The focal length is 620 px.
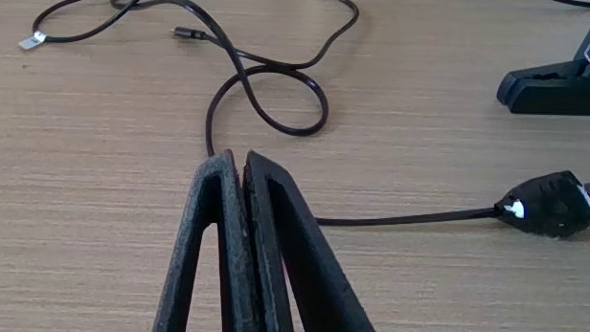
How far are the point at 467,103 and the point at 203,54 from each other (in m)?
0.170

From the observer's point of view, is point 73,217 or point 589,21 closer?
point 73,217

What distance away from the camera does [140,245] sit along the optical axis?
292 millimetres

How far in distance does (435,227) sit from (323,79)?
12.5 cm

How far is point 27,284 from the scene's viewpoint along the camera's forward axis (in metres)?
0.266

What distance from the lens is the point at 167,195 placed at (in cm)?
31.7

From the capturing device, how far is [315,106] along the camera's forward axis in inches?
15.15

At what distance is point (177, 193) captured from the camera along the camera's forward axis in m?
0.320

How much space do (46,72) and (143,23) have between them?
8.2 cm

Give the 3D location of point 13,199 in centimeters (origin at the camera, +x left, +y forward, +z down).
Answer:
(14.6, 29.9, 1.7)

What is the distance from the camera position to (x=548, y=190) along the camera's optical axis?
0.336 metres

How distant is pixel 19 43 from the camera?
15.48 inches

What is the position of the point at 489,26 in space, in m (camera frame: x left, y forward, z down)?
(-0.135, 0.474, -0.099)

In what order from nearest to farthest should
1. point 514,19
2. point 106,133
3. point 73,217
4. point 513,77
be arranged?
1. point 73,217
2. point 106,133
3. point 513,77
4. point 514,19

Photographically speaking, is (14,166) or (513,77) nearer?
(14,166)

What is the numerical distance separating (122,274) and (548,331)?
0.196 m

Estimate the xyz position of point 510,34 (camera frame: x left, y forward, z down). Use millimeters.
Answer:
(-147, 469, -92)

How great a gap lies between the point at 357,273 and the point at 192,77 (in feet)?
0.551

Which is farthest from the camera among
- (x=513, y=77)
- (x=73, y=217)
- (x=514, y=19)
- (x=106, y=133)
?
(x=514, y=19)

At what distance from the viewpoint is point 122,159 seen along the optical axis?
13.01 inches

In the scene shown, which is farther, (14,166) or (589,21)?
(589,21)

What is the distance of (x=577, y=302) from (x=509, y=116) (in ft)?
0.436

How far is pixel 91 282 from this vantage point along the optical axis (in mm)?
273
